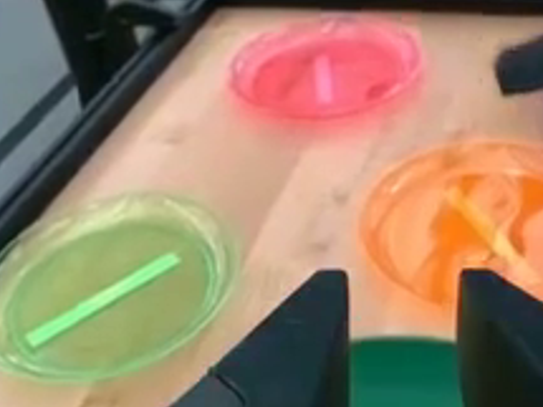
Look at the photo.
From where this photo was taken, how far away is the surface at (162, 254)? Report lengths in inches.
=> 20.7in.
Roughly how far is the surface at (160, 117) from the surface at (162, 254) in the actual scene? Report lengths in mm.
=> 166mm.
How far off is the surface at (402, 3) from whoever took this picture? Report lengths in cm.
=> 74.0cm.
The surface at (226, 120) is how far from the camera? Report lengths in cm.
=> 63.8cm.
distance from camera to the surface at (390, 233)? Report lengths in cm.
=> 50.6cm.
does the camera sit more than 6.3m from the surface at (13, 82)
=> No.
